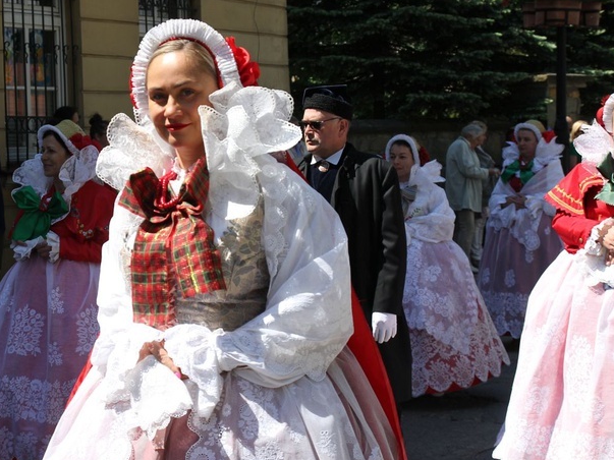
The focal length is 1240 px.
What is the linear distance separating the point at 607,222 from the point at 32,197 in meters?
3.09

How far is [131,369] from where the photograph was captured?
3.33 m

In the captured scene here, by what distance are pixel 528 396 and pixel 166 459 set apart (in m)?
2.64

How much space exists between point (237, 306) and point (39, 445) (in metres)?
3.21

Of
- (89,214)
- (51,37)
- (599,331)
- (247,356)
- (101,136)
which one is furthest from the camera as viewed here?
(51,37)

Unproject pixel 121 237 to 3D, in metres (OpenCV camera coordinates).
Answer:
(-0.54, 0.02, 3.62)

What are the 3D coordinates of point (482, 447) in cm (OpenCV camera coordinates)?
(98, 122, 694)

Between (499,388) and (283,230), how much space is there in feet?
18.2

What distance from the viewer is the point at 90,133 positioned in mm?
10842

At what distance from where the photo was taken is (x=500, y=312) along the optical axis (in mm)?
10330

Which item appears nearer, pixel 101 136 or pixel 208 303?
pixel 208 303

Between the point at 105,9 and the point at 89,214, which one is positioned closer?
the point at 89,214

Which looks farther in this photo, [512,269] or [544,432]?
[512,269]

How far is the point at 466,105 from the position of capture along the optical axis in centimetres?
1920

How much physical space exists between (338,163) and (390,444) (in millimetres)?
2306

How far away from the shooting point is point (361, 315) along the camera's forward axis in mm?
3662

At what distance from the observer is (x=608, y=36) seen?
881 inches

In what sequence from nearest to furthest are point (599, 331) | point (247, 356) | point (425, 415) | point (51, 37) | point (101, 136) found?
point (247, 356) < point (599, 331) < point (425, 415) < point (101, 136) < point (51, 37)

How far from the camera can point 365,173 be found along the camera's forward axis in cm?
563

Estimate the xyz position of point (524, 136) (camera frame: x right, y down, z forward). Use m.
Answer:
(1.87, -0.80, 10.62)

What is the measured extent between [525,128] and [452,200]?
419cm

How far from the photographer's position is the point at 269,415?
10.8 feet

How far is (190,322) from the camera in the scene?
136 inches
